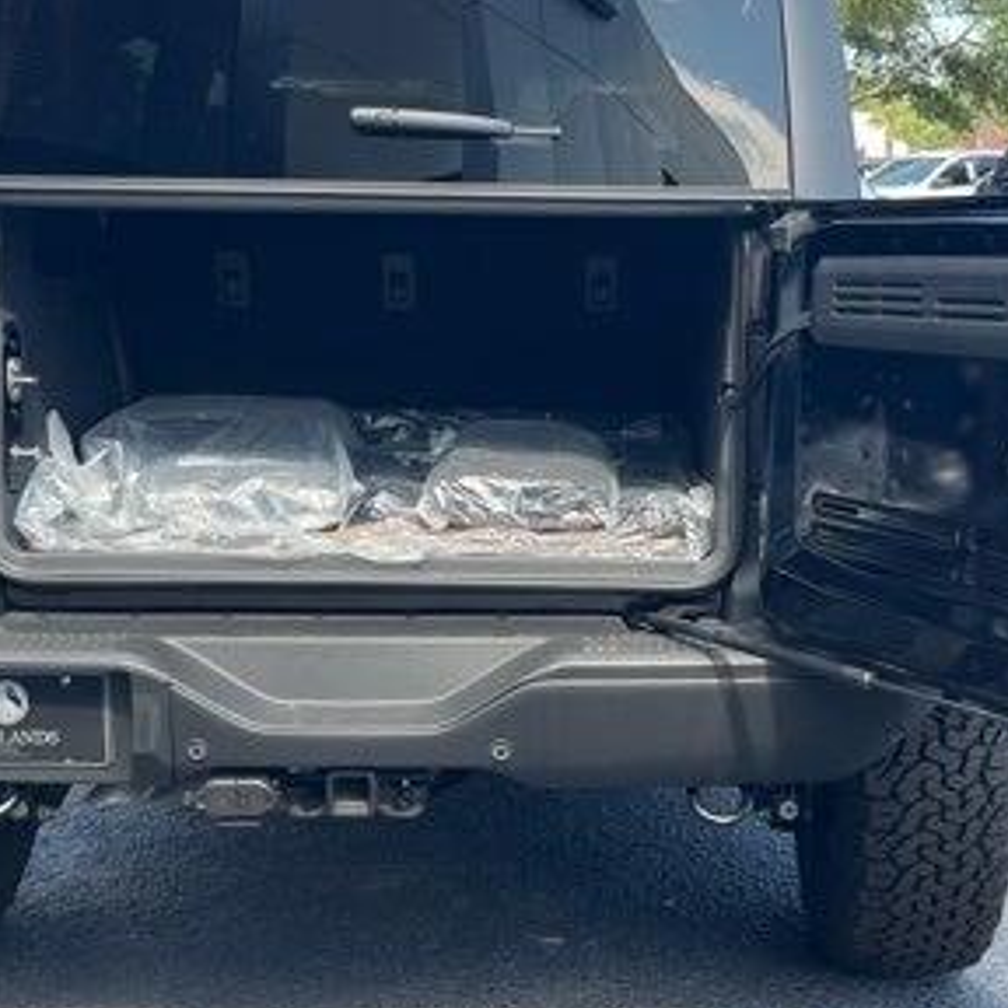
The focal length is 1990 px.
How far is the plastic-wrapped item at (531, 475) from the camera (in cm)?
381.2
